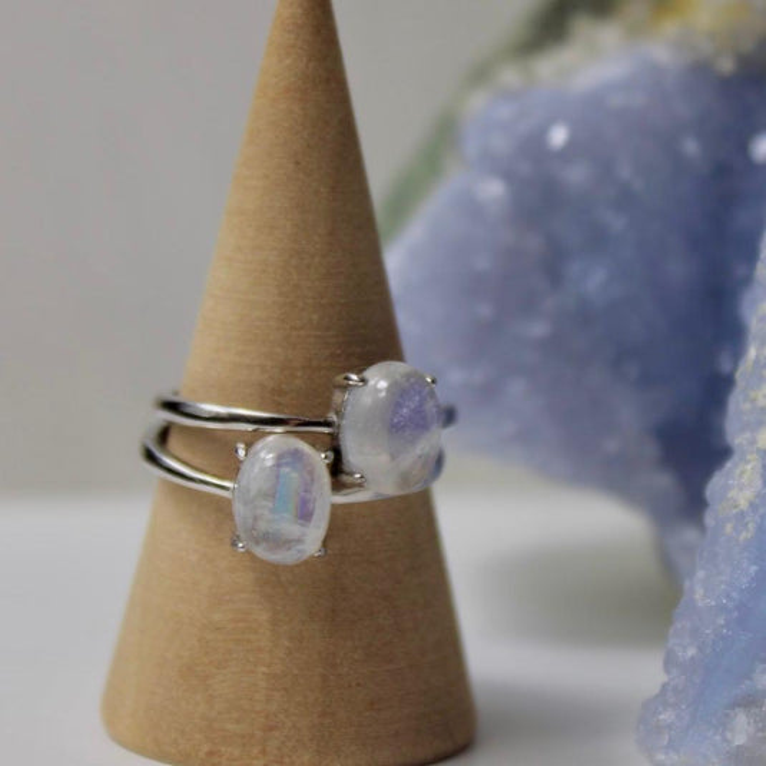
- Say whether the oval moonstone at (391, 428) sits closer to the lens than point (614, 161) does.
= Yes
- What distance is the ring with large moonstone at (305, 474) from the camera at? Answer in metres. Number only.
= 0.135
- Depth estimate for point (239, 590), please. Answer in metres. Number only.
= 0.141
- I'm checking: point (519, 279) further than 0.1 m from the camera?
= Yes
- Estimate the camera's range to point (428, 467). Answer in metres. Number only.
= 0.140
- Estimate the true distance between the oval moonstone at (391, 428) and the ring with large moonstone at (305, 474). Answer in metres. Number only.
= 0.007
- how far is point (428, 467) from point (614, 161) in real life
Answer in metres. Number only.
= 0.055
